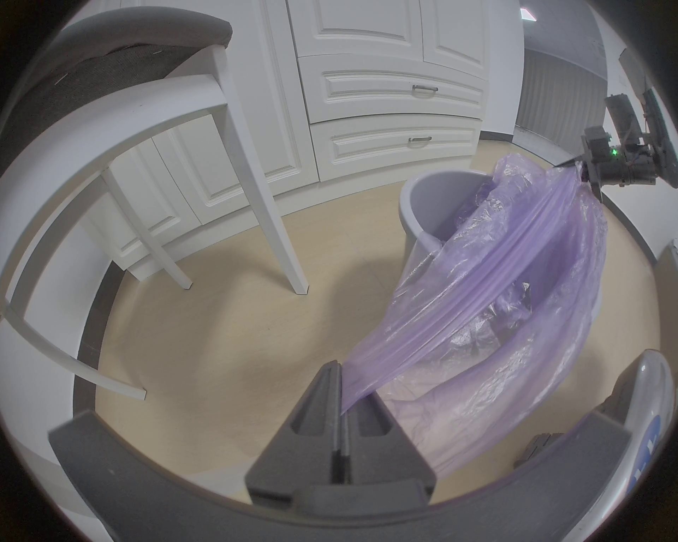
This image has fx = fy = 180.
Q: Is the point at (347, 178) out past 130 centimeters from the camera? Answer yes or no.
A: No.
Q: Which is farther away in this picture, the point at (237, 211) or the point at (329, 202)? Tell me briefly.
A: I'd go with the point at (329, 202).
Q: Along the viewing direction, how far away is the point at (312, 282)? (in centimeters) Tell me briefly.
A: That's 41.5 centimeters.
Q: How far does the point at (238, 278) lie from the point of view of this shot? (in centimeters) Tell me briefly.
A: 44.9 centimeters.
